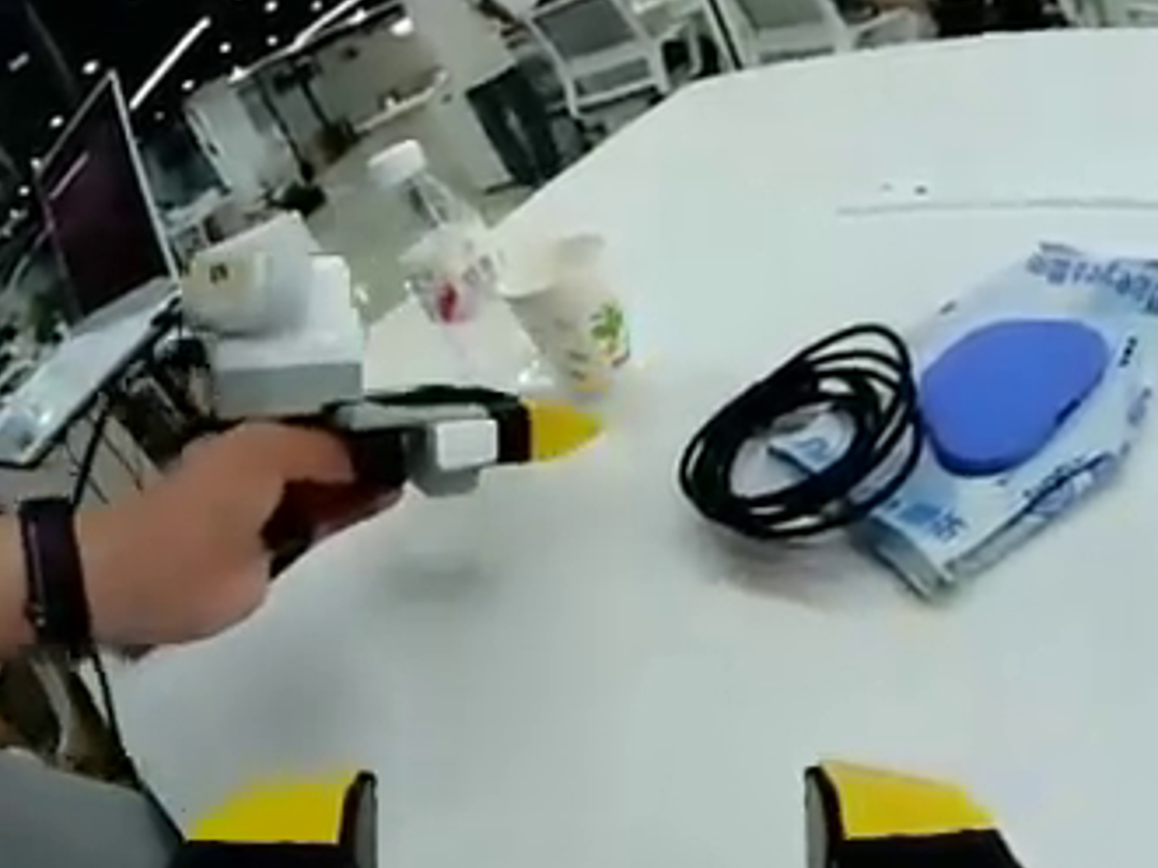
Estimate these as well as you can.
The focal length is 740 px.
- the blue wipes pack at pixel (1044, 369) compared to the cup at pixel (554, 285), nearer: the blue wipes pack
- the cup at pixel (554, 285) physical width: 5.3 cm
